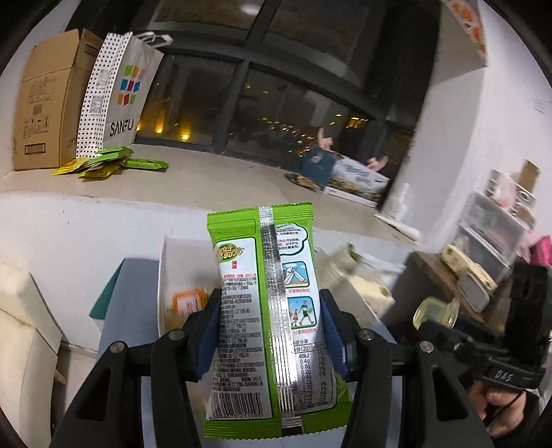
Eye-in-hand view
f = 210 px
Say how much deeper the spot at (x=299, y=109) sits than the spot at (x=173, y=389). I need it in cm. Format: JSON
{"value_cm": 74.1}
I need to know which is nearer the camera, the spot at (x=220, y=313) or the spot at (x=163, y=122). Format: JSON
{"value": "spot at (x=220, y=313)"}
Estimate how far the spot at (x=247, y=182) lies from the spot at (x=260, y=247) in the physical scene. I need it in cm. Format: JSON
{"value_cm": 50.2}
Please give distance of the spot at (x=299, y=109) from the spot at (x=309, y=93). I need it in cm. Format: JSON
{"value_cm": 9.0}
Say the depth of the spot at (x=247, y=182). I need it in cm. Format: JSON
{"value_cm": 58.6}
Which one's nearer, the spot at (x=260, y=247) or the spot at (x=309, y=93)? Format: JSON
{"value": "spot at (x=260, y=247)"}
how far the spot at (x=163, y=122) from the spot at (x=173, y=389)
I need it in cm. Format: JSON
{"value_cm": 91.0}
